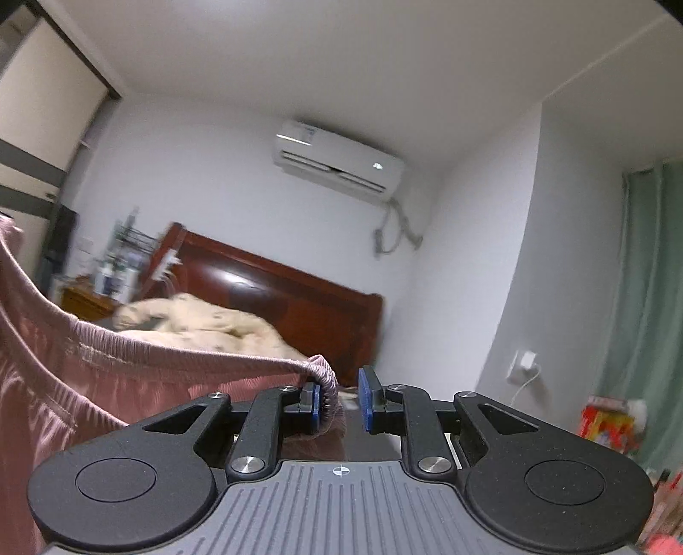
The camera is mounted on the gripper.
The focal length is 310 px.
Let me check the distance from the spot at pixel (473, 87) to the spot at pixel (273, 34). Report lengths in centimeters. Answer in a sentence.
The distance is about 94.0cm.
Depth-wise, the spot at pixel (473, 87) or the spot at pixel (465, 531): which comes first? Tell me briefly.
The spot at pixel (465, 531), by the look of it.
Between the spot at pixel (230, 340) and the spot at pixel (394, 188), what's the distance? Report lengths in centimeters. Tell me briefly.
136.7cm or so.
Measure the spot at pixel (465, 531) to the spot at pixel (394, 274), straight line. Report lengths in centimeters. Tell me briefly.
Looks like 205.5cm.
